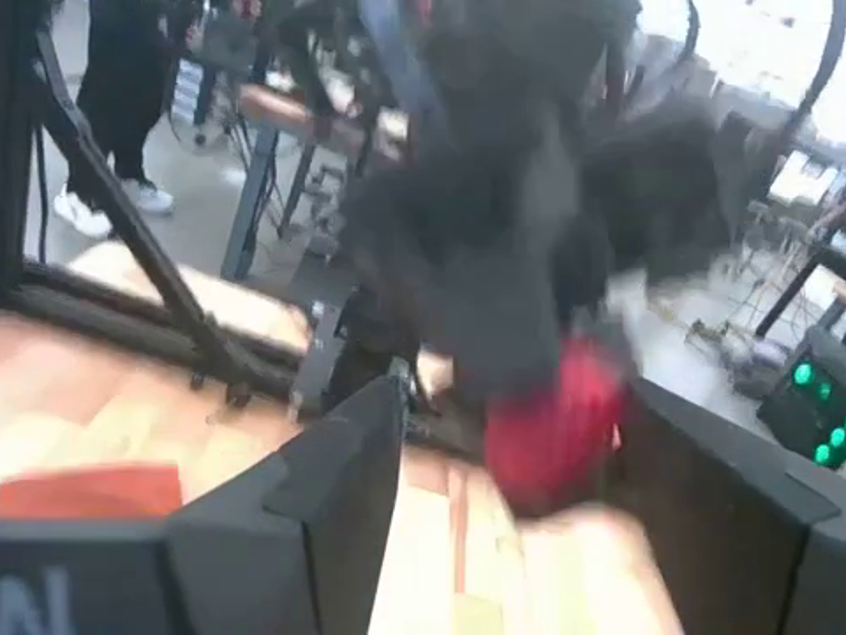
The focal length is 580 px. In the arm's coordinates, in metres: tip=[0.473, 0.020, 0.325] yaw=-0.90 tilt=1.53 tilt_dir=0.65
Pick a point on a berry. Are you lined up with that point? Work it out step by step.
Berry: pixel (561, 424)
Going straight down, the gripper lands at: (502, 412)
Gap right in the picture ≈ 0.009 m
Gap up in the picture ≈ -0.007 m
Picture right, in the arm's axes = (cos(yaw), sin(yaw)) = (cos(-0.90), sin(-0.90)) = (0.622, -0.783)
Picture up, in the arm's axes = (-sin(yaw), cos(yaw)) = (0.783, 0.622)
Move = gap right × picture right + gap up × picture up = 0.009 × (0.622, -0.783) + (-0.007) × (0.783, 0.622) = (0.000, -0.011) m
Goal = tip + move = (0.473, 0.020) + (0.000, -0.011) = (0.473, 0.009) m
Length of the move = √(0.000² + (-0.011)²) = 0.011 m
Lined up (within 0.02 m)? 0.011 < 0.02, so yes
